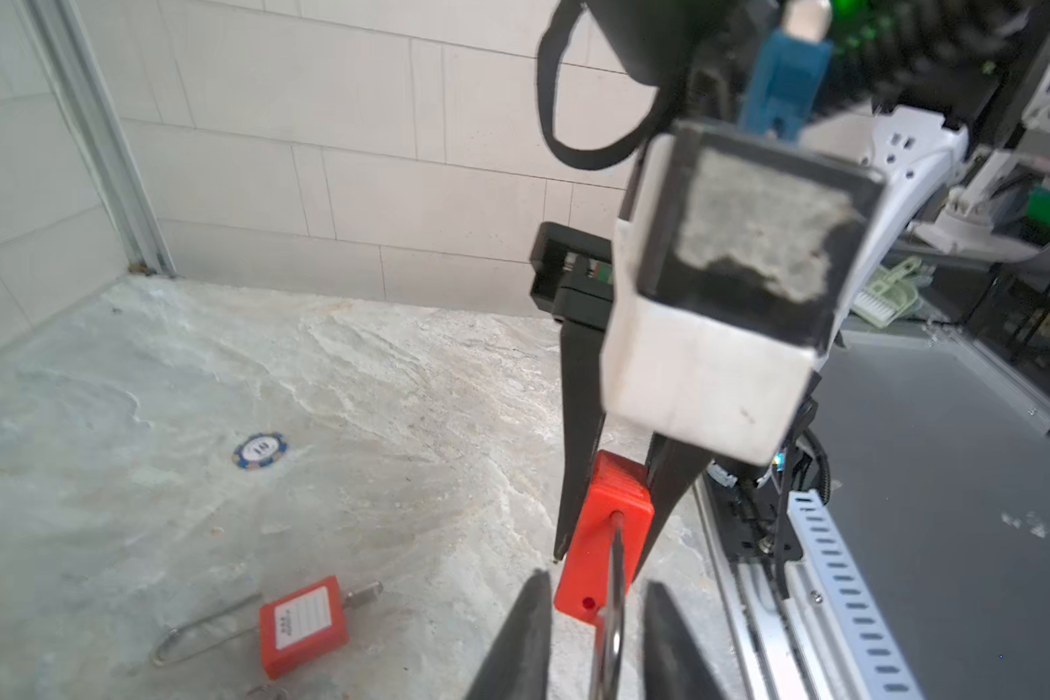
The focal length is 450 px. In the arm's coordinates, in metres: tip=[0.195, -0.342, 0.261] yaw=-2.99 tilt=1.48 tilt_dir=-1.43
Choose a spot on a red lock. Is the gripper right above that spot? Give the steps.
Red lock: at (616, 492)
Spot straight below the gripper: (585, 609)
Gap right in the picture ≈ 0.010 m
Gap up in the picture ≈ 0.038 m
Picture right, in the arm's axes = (cos(yaw), sin(yaw)) = (cos(-2.99), sin(-2.99)) = (-0.989, -0.151)
Picture up, in the arm's axes = (-sin(yaw), cos(yaw)) = (0.151, -0.989)
Move = gap right × picture right + gap up × picture up = 0.010 × (-0.989, -0.151) + 0.038 × (0.151, -0.989) = (-0.004, -0.039) m
Goal = tip + move = (0.195, -0.342) + (-0.004, -0.039) = (0.191, -0.381) m
Length of the move = √((-0.004)² + (-0.039)²) = 0.039 m
Lined up (within 0.02 m)? 0.039 ≥ 0.02, so no
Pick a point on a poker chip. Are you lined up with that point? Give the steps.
Poker chip: at (262, 447)
Spot straight below the gripper: (585, 609)
Gap right in the picture ≈ -0.277 m
Gap up in the picture ≈ 0.255 m
Picture right, in the arm's axes = (cos(yaw), sin(yaw)) = (cos(-2.99), sin(-2.99)) = (-0.989, -0.151)
Picture up, in the arm's axes = (-sin(yaw), cos(yaw)) = (0.151, -0.989)
Move = gap right × picture right + gap up × picture up = -0.277 × (-0.989, -0.151) + 0.255 × (0.151, -0.989) = (0.312, -0.210) m
Goal = tip + move = (0.195, -0.342) + (0.312, -0.210) = (0.507, -0.552) m
Length of the move = √(0.312² + (-0.210)²) = 0.376 m
Lined up (within 0.02 m)? 0.376 ≥ 0.02, so no
